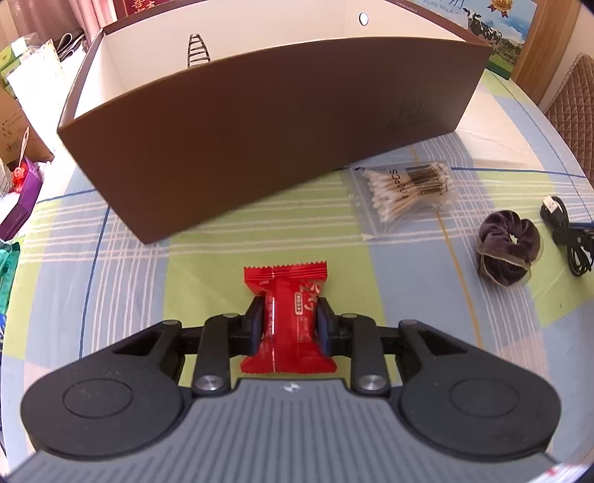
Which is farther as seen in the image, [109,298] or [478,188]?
[478,188]

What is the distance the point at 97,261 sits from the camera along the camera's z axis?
0.614 ft

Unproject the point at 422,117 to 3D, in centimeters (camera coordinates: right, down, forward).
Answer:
(11.9, -10.9, 21.6)

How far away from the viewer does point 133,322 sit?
0.165 meters

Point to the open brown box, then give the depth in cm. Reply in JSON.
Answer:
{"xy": [260, 149], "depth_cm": 16.8}

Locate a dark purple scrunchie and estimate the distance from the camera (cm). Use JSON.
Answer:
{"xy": [507, 247], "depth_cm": 15.0}

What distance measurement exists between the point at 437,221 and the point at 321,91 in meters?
0.141

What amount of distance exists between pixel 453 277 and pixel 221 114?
7.60 inches

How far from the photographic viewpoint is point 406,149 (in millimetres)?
248

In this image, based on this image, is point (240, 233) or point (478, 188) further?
point (478, 188)

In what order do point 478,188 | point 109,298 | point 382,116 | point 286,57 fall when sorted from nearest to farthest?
point 286,57, point 109,298, point 382,116, point 478,188

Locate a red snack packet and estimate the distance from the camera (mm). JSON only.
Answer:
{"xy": [288, 297], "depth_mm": 144}

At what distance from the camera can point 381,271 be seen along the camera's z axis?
187 millimetres

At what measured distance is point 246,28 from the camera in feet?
0.949

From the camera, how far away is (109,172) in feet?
0.407

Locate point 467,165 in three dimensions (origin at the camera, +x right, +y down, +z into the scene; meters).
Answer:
(0.186, -0.075, 0.243)

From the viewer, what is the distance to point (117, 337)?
0.518 feet

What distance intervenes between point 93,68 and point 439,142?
345 mm

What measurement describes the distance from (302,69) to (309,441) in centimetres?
15.5

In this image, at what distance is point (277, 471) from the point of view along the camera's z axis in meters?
0.036
